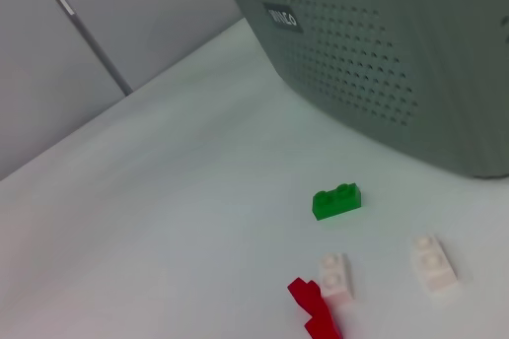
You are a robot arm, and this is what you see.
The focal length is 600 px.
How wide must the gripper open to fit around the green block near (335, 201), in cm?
1.7

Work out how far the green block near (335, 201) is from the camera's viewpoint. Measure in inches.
15.5

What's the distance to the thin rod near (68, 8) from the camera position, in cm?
75.6

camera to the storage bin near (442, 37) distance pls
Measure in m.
0.293

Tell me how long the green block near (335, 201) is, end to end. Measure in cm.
3.4

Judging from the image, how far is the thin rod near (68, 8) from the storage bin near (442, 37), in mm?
593

